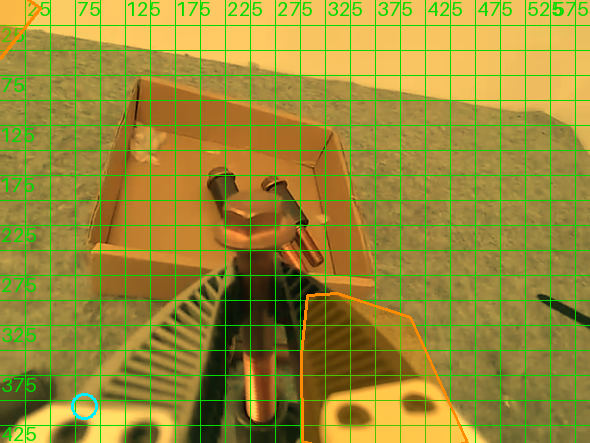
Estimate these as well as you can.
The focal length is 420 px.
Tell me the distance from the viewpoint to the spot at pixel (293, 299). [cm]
Roughly 10.6 cm from the viewpoint.
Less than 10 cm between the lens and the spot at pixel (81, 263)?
No.
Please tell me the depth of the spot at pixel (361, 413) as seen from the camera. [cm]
About 7.2 cm.
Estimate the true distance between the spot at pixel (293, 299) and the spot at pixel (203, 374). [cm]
I'd say 3.1 cm.
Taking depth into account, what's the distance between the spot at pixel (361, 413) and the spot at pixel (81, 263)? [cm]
I get 24.5 cm.
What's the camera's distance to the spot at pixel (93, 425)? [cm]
The depth is 6.8 cm.
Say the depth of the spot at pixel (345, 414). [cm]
The depth is 7.2 cm.
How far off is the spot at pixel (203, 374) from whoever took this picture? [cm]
Depth: 8.4 cm.
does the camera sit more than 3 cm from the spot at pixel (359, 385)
Yes.
